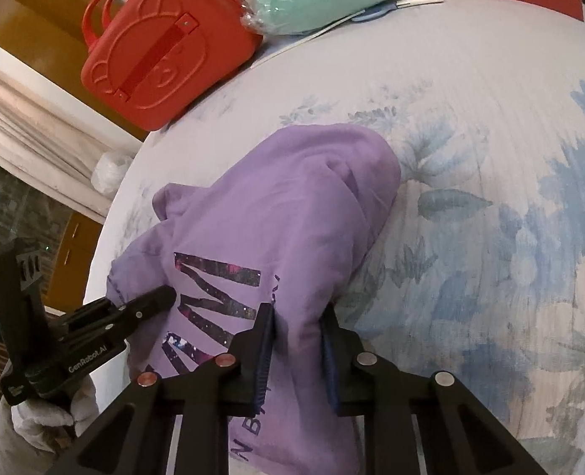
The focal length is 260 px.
Prompt: Point 395,369 and point 340,250: which one is nearer to the camera? Answer in JSON.
Response: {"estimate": "point 395,369"}

Prompt: Point 445,342 and point 468,124: which is further from the camera? Answer in JSON.
Response: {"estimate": "point 468,124"}

Prompt: Estimate how far from the lens point 248,301 is. Report lengths in inches. Answer in JSON.
Response: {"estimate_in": 5.7}

Prompt: How far into the scene is point 322,329, counting from the camera (inches)? Answer in JSON.
Response: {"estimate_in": 3.9}

